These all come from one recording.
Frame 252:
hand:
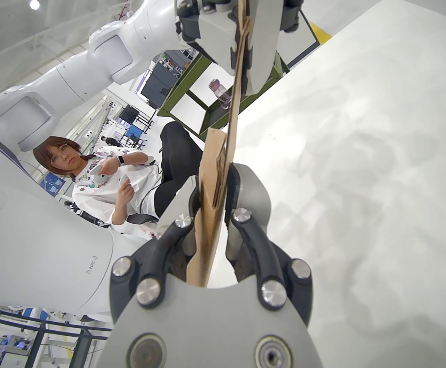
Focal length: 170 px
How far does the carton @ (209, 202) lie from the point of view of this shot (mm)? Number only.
110
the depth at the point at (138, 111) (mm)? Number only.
4989
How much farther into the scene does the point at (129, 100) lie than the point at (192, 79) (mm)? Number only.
4347
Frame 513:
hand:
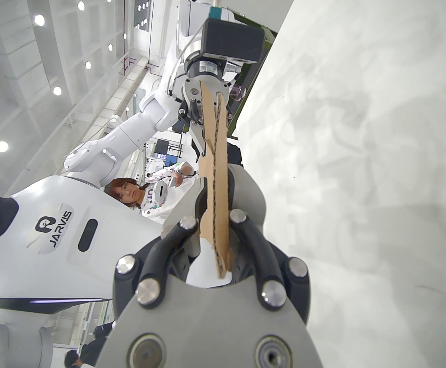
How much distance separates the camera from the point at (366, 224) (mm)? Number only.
201
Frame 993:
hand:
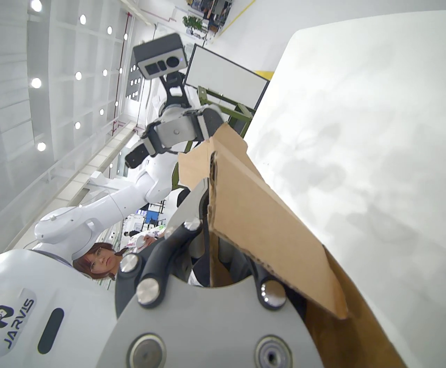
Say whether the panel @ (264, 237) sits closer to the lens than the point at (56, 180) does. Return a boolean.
True
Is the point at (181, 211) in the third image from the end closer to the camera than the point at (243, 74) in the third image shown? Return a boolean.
True
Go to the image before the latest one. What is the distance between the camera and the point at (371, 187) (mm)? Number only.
201
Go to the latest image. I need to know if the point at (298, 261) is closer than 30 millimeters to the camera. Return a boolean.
False
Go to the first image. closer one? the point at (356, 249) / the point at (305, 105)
point at (356, 249)
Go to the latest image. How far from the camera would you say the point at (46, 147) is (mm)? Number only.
4206
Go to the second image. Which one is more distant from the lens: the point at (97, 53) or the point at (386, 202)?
point at (97, 53)
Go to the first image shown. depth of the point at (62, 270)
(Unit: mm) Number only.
317
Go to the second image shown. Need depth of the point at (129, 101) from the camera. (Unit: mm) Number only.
6043
